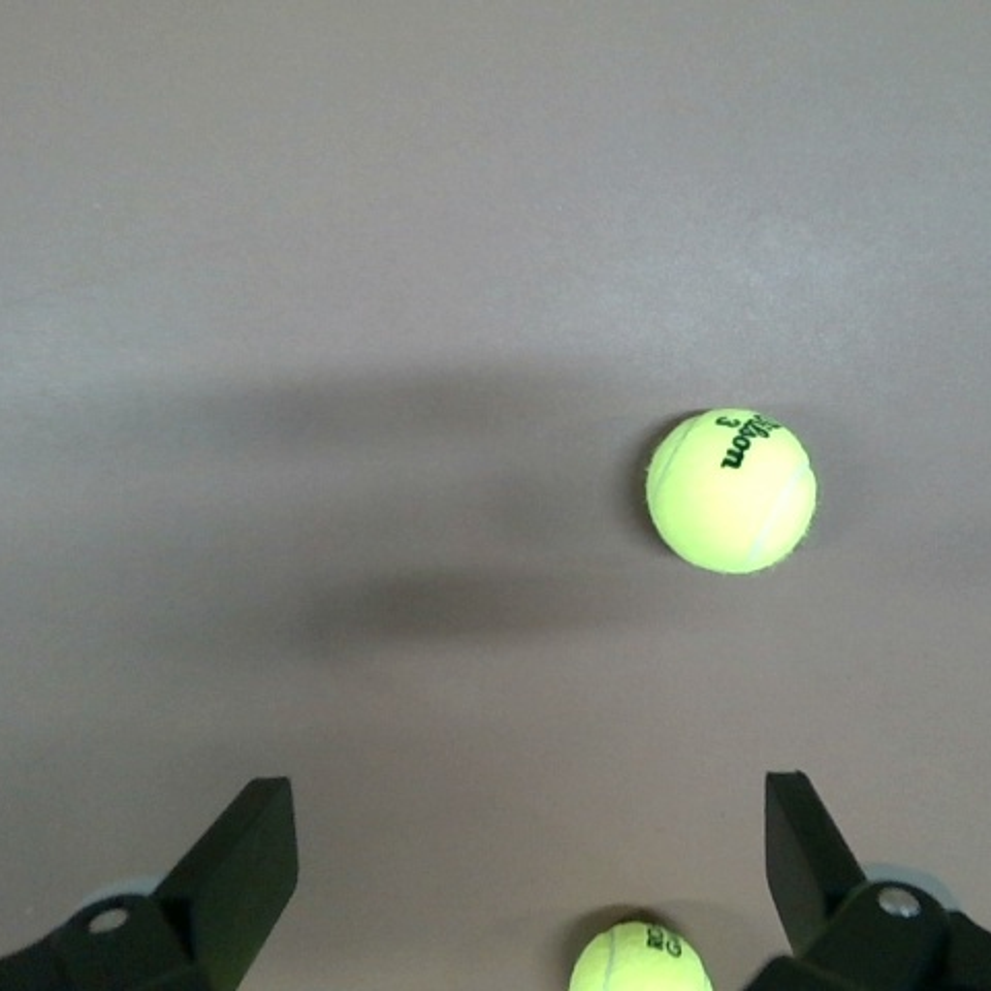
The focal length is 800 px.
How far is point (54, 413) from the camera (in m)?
0.357
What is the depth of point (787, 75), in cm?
33.0
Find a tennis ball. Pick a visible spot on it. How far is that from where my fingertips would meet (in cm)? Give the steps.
Where the fingertips would meet: at (530, 789), depth: about 16.4 cm
Tennis ball: at (731, 484), depth: about 30.9 cm
Forward = object depth - fingertip depth = 30.9 - 16.4 = 14.5 cm
Right of the fingertips: about 6.8 cm
Down from the fingertips: about -6.5 cm
Distance = sqrt(forward^2 + right^2 + down^2) = sqrt(14.5^2 + 6.8^2 + (-6.5)^2) = 17.3 cm
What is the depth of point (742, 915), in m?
0.403
